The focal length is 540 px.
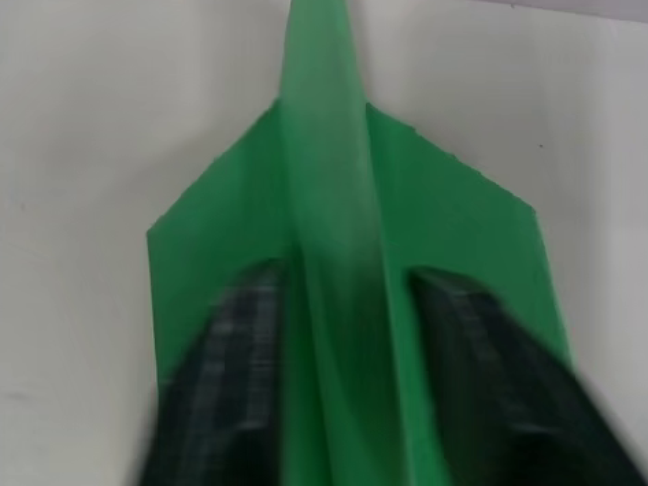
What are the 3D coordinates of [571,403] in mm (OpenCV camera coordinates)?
(31, 20, 68)

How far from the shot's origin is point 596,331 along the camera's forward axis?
132 millimetres

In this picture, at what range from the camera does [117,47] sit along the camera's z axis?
4.89 inches

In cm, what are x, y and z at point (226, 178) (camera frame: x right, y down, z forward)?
(-2.2, -1.4, 11.9)

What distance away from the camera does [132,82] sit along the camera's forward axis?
123 mm

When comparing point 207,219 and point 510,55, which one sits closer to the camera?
point 207,219

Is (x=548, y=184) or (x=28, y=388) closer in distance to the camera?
(x=28, y=388)

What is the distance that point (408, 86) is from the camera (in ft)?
0.439

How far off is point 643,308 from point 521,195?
4.2 cm

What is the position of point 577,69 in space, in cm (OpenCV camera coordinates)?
(7.0, -4.8, 14.6)

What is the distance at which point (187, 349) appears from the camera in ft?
0.244

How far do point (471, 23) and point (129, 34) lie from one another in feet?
0.291

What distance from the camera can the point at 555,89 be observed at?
14.3cm

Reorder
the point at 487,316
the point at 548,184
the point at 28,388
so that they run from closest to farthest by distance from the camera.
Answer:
the point at 487,316
the point at 28,388
the point at 548,184

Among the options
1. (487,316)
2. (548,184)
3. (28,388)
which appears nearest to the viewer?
(487,316)

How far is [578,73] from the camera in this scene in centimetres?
14.5

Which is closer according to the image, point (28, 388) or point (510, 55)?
point (28, 388)

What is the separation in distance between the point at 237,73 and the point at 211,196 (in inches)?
1.29

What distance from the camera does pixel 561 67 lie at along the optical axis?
0.474 feet

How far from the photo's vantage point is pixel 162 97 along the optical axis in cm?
12.4

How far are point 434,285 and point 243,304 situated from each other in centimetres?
3.0

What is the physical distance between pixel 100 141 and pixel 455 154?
0.279 feet

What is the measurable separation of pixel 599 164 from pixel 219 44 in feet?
0.338
